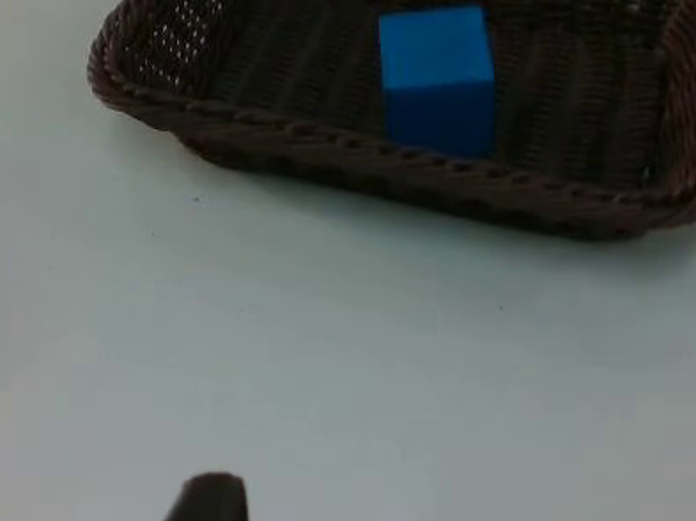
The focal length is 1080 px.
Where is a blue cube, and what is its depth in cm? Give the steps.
Pixel: (440, 84)
Endpoints: (383, 88), (492, 80)
Apparent size = √((492 - 383)² + (88 - 80)²) = 109 px
Real size ≈ 4.9 cm
Distance from the camera = focal length × real size / apparent size = 1080 × 4.9 / 109 = 48.6 cm
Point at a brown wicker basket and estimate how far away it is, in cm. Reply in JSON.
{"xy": [238, 48], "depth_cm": 58.2}
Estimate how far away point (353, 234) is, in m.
0.511
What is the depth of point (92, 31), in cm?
62.6
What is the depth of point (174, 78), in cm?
55.2
